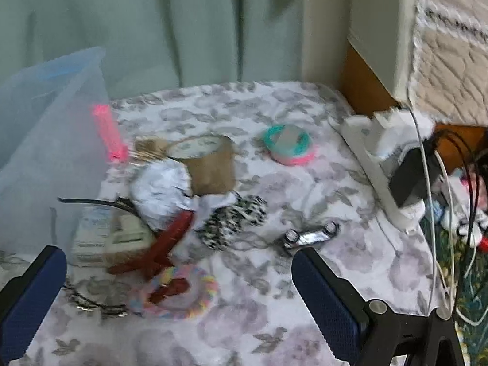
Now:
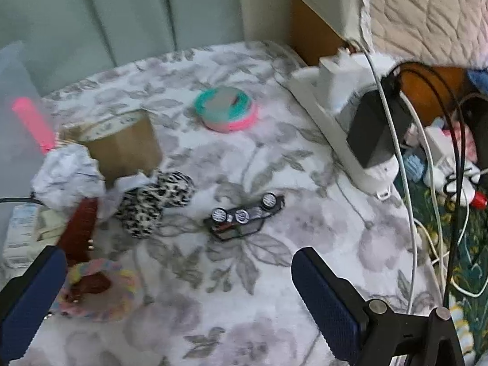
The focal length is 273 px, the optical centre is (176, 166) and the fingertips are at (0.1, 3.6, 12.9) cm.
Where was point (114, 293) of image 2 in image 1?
[192, 296]
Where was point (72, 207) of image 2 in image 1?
[166, 216]
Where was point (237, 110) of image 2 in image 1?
[300, 148]
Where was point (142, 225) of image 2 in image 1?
[224, 238]
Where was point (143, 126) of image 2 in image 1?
[226, 151]
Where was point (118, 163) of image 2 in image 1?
[203, 181]
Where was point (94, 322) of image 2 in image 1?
[169, 321]
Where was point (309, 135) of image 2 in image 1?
[356, 176]
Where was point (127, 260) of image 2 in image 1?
[203, 267]
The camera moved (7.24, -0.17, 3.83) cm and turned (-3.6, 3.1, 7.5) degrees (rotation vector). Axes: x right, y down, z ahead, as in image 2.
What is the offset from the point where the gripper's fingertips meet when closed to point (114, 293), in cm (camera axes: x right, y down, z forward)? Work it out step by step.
Same point in image 1: (192, 296)
Lens distortion: too large to triangulate
Depth ≈ 21.5 cm
Right of the camera ≈ -5.4 cm
Down from the camera ≈ 11.0 cm
Offset = (right, down, depth) - fingertips = (-5.4, 11.0, 21.5) - (0.1, 3.6, 12.9) = (-5.5, 7.4, 8.6) cm
Is that point where the fingertips would close? no
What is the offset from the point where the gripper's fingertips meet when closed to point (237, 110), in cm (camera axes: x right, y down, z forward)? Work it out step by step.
Same point in image 1: (300, 148)
Lens distortion: too large to triangulate
Depth ≈ 30.7 cm
Right of the camera ≈ 7.1 cm
Down from the camera ≈ -6.5 cm
Offset = (right, down, depth) - fingertips = (7.1, -6.5, 30.7) - (0.1, 3.6, 12.9) = (7.0, -10.1, 17.8) cm
Is that point where the fingertips would close? no
